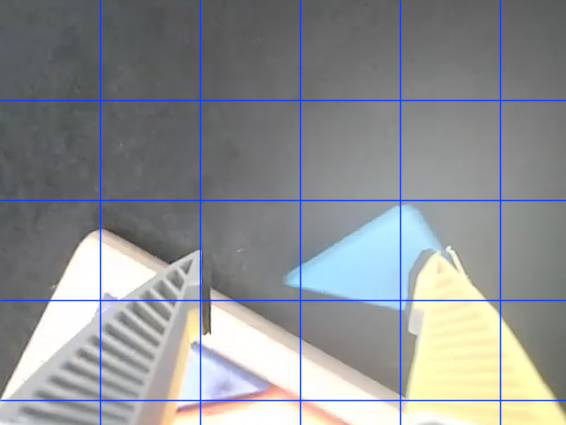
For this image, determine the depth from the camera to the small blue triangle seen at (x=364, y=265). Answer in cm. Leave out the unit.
13.8
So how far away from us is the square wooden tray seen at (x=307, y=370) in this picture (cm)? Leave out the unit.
14.2
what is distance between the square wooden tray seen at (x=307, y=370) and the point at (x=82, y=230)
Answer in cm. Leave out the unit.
7.0
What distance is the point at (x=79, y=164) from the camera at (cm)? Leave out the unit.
13.3
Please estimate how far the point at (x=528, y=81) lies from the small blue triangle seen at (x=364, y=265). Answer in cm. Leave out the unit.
5.7
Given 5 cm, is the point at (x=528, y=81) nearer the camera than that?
no
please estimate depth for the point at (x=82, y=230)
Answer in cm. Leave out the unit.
13.7
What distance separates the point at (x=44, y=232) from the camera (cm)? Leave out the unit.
13.7
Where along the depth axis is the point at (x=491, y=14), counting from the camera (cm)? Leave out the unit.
12.2
